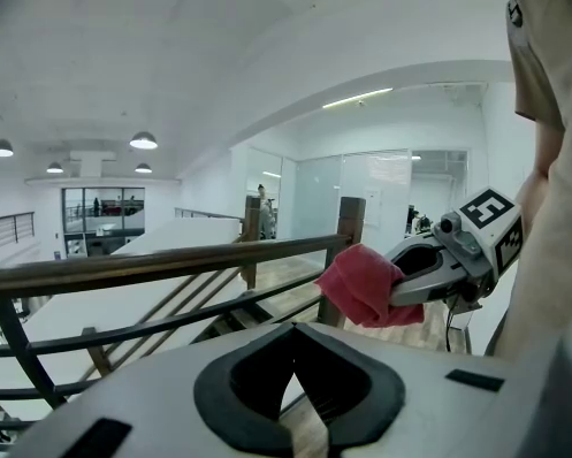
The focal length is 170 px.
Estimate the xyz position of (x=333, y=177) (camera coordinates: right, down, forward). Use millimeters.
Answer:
(1006, -1112, 3621)

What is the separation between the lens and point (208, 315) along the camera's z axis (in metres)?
0.58

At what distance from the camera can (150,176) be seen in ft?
19.56

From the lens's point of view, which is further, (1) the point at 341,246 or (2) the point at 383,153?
(2) the point at 383,153

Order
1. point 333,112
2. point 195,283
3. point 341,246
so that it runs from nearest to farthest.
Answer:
point 341,246
point 195,283
point 333,112

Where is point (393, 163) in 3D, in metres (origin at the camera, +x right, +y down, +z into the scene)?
(1.880, -1.180, 2.713)

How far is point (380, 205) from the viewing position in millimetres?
2918

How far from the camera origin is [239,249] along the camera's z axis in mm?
628

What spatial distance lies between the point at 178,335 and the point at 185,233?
130.7 cm

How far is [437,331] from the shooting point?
1449 millimetres

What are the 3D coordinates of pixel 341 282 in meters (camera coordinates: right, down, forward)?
(0.058, 0.057, 0.175)

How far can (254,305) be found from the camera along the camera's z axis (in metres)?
2.10

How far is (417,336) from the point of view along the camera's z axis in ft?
4.72

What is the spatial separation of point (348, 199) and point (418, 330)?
1.79 metres

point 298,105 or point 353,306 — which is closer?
point 353,306

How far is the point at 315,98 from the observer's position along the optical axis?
4.639 feet

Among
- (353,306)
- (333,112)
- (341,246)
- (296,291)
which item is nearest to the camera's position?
(353,306)

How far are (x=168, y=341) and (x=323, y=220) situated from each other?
11.493 ft

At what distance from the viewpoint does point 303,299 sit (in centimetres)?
228.0

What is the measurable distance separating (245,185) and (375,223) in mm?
2605

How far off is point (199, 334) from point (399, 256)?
254.4 centimetres

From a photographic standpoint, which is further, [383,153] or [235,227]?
[383,153]

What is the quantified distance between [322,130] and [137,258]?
4.20 m
